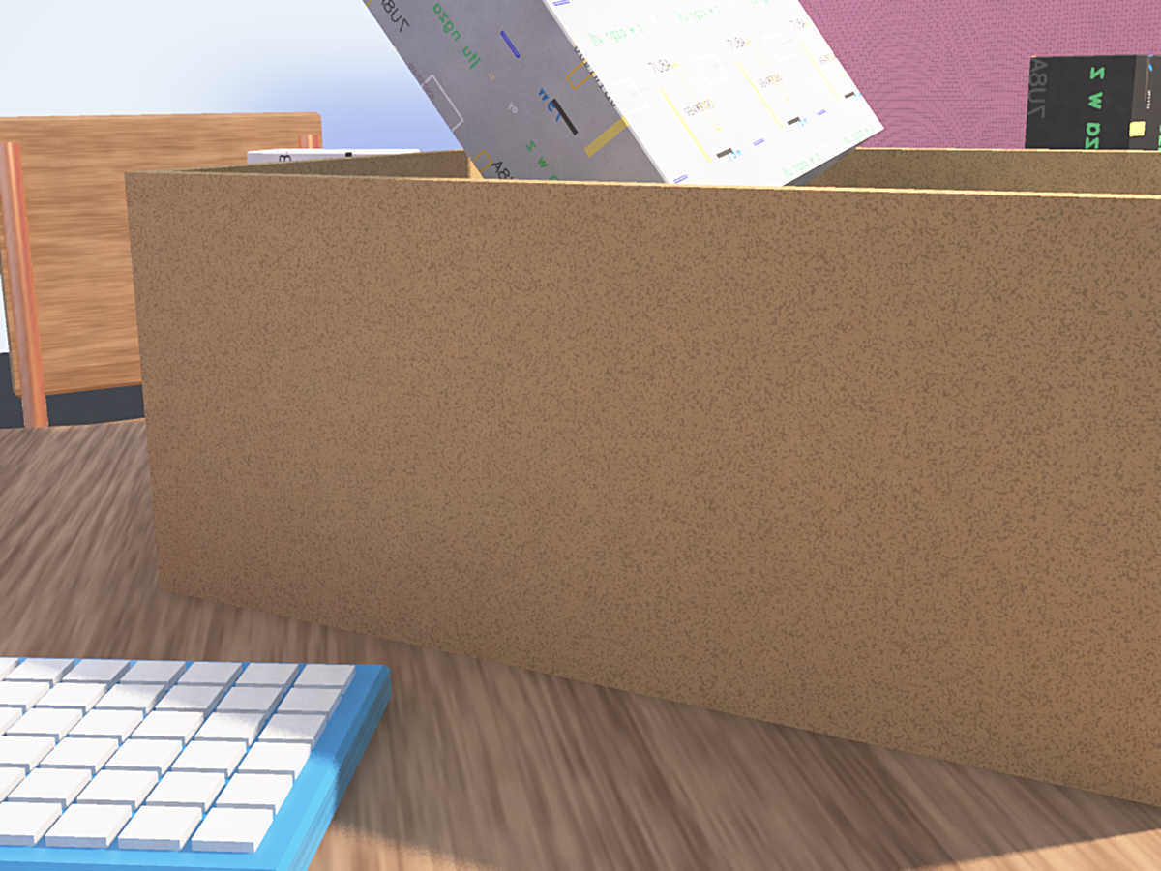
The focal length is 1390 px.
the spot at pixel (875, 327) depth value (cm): 40.4
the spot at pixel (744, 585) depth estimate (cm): 44.3
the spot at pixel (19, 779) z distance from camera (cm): 38.6
